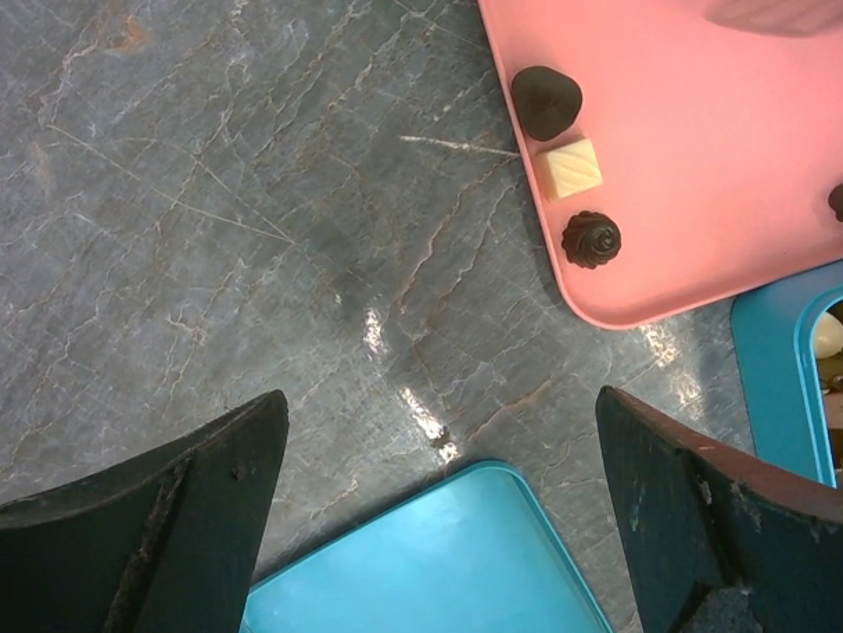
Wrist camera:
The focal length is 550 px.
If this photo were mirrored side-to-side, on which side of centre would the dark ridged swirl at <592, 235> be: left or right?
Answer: left
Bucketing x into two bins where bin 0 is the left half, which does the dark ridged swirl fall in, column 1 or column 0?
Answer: column 1
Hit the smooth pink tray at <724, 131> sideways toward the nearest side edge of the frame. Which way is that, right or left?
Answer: right
